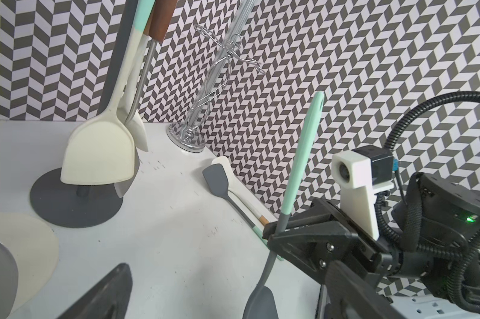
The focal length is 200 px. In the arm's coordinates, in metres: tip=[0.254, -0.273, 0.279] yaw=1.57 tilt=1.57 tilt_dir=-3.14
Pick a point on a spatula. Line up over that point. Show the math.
Spatula: at (261, 307)
Going straight down, the gripper lands: below the image
Error right in the image ≈ 0.140 m
Error up in the image ≈ 0.087 m
Image right, in the arm's axes = (cos(yaw), sin(yaw)) = (cos(1.57), sin(1.57)) = (0.001, 1.000)
Image up, in the arm's axes = (-sin(yaw), cos(yaw)) = (-1.000, 0.001)
Move = error right × image right + error up × image up = 0.140 × (0.001, 1.000) + 0.087 × (-1.000, 0.001) = (-0.087, 0.140) m
Target = tip + move = (0.254, -0.273) + (-0.087, 0.140) = (0.167, -0.133) m
Distance to move = √((-0.087)² + 0.140²) = 0.165 m
Lined up to begin with (within 0.02 m)? 0.165 ≥ 0.02, so no
